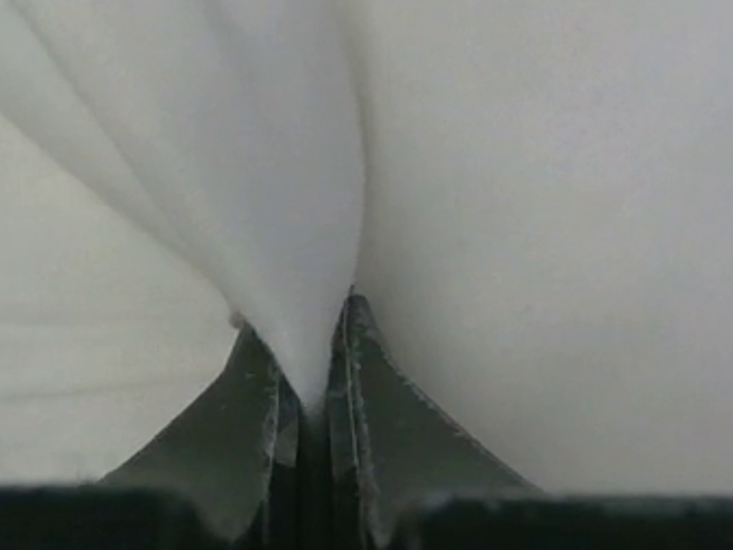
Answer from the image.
how far away is the smooth white pillow at x=629, y=120 from the surface at x=98, y=125 8.4 centimeters
How far from the camera would you say the smooth white pillow at x=629, y=120 is? 15.3 centimeters
Can you tell how far the surface at x=281, y=118 is from the camera? 13.4 centimeters
What's the front-to-back distance from the surface at x=266, y=338 to the surface at x=25, y=309, relative to the camera? 3.7 centimeters
distance camera the surface at x=98, y=125 13.6 centimeters
